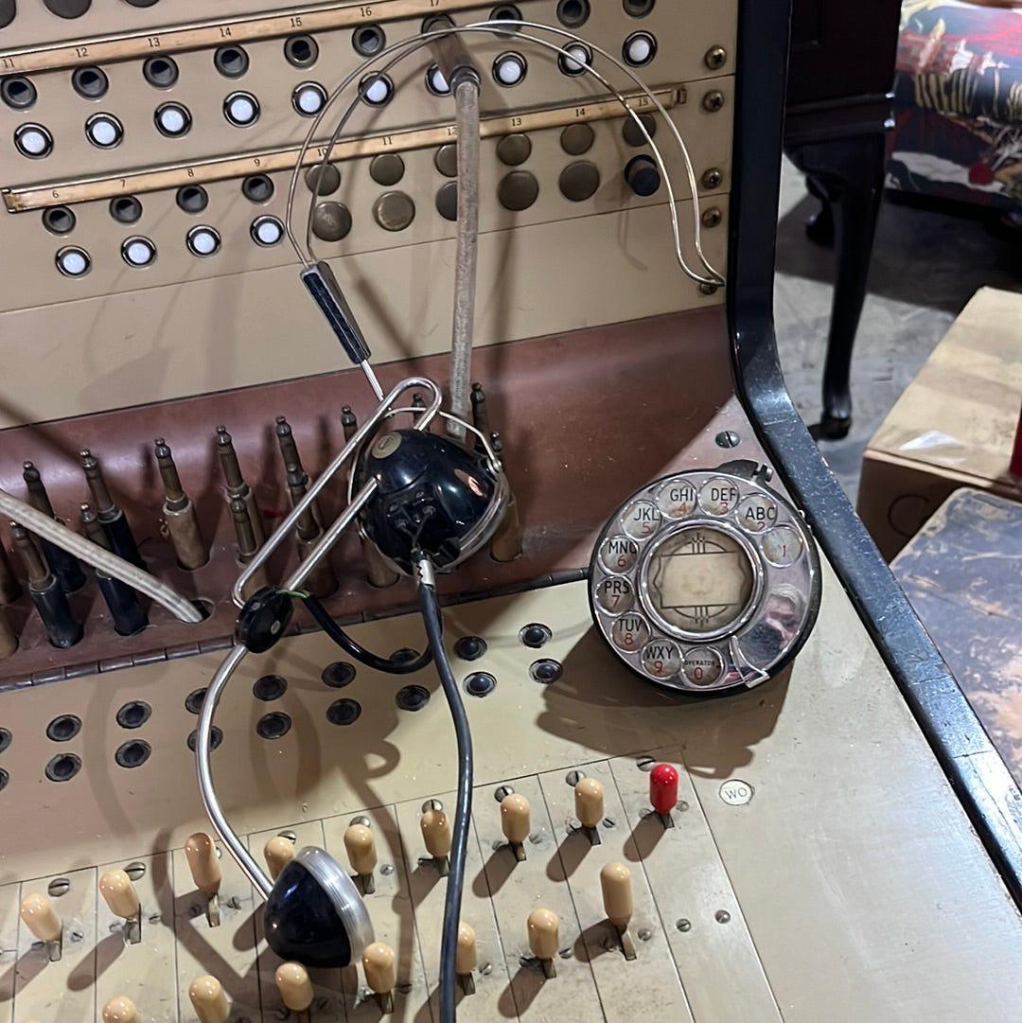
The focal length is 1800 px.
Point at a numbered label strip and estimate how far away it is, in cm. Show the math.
Pixel: (315, 152)
Opposite edges: (3, 199), (683, 97)
Span in pixels = sqrt((683 - 3)^2 + (199 - 97)^2) = 688 px
Actual span: about 26.6 cm
Distance = focal length * actual span / span in pixels = 1800 * 26.6 / 688 = 69.6 cm
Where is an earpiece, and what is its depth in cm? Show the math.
Pixel: (430, 497)
Opposite edges: (356, 470), (500, 521)
Span in pixels = sqrt((500 - 356)^2 + (521 - 470)^2) = 153 px
Actual span: about 5.5 cm
Distance = focal length * actual span / span in pixels = 1800 * 5.5 / 153 = 64.7 cm
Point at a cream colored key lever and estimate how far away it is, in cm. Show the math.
Pixel: (205, 872)
Opposite edges: (197, 832), (217, 925)
Span in pixels = sqrt((217 - 197)^2 + (925 - 832)^2) = 95 px
Actual span: about 3.3 cm
Distance = focal length * actual span / span in pixels = 1800 * 3.3 / 95 = 62.5 cm
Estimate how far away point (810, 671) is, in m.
0.665
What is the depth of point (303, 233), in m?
0.722
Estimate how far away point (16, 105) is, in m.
0.670
